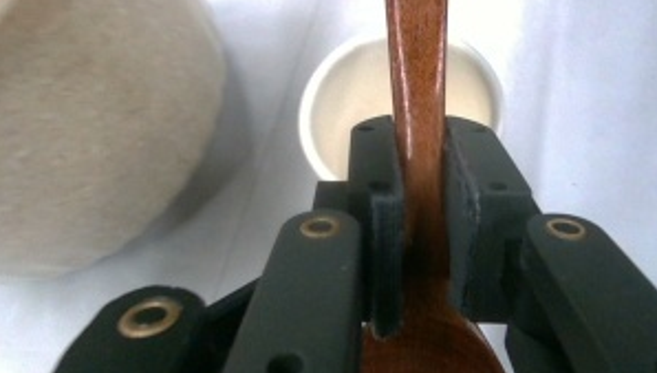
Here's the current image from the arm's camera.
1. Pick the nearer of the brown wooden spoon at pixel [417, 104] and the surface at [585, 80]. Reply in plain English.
In the comparison between the brown wooden spoon at pixel [417, 104] and the surface at [585, 80], the closer to the camera is the brown wooden spoon at pixel [417, 104].
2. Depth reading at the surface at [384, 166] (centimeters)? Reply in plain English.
From the viewpoint of this photo, the surface at [384, 166] is 9.5 cm away.
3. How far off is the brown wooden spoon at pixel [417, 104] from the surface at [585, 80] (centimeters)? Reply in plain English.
The 3D distance between the surface at [585, 80] and the brown wooden spoon at pixel [417, 104] comes to 15.0 cm.
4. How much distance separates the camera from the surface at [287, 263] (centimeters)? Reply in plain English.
In camera coordinates, the surface at [287, 263] has a depth of 7.3 cm.
